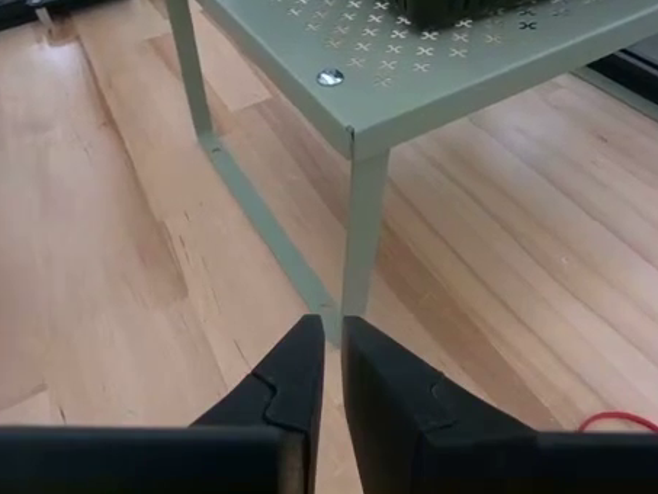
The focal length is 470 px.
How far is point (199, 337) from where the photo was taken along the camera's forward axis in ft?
0.894

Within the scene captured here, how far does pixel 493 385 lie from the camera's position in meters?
0.250

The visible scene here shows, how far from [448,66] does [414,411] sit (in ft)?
0.438

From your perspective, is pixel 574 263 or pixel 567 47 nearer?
pixel 567 47

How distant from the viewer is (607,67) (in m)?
0.408

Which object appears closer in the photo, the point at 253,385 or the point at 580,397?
the point at 253,385

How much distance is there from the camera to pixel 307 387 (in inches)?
2.76

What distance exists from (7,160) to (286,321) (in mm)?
292

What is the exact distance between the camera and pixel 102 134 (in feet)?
1.304

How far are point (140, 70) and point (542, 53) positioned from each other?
1.335ft

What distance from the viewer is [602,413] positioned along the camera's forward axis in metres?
0.240

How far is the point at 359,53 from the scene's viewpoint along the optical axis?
6.81 inches

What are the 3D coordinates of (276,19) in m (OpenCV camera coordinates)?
(-0.022, -0.093, 0.192)

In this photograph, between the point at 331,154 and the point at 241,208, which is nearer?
the point at 241,208

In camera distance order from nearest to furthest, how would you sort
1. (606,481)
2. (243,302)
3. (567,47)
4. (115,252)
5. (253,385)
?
(606,481)
(253,385)
(567,47)
(243,302)
(115,252)

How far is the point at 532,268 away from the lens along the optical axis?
29.6 cm

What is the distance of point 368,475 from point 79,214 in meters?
0.324

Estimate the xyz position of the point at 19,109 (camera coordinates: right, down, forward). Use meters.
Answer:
(-0.294, -0.131, 0.426)

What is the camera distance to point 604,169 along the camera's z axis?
34.7 cm

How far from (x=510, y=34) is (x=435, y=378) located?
14.8 centimetres

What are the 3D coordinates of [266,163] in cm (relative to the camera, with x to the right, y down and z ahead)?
(-4.9, -6.5, 36.5)

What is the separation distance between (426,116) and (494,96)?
2.9 cm

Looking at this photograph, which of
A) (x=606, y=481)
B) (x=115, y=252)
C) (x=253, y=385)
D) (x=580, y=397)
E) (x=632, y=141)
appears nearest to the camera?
(x=606, y=481)
